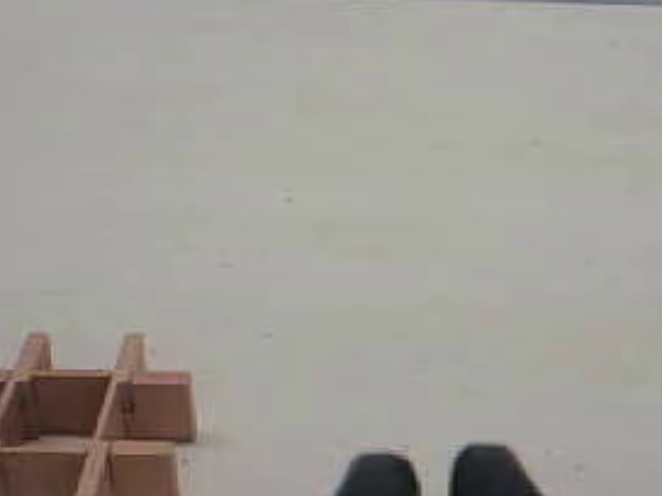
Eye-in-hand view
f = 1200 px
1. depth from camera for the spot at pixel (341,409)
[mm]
403 mm.
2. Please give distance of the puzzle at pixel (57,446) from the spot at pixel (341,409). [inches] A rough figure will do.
4 in.
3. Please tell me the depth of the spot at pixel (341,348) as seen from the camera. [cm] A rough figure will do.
43 cm.
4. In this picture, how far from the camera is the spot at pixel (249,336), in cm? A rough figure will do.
44 cm.
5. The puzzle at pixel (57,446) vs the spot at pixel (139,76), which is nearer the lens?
The puzzle at pixel (57,446).
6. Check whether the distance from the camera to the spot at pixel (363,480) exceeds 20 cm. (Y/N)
N.
